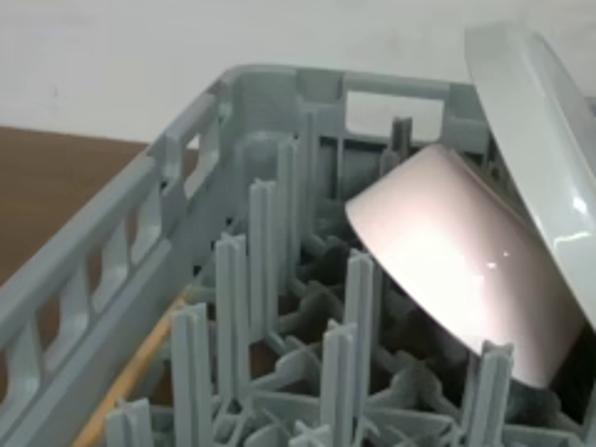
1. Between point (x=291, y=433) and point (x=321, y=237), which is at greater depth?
Point (x=321, y=237)
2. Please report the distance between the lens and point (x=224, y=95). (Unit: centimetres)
49.2 centimeters
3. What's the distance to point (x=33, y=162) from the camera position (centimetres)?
63.0 centimeters
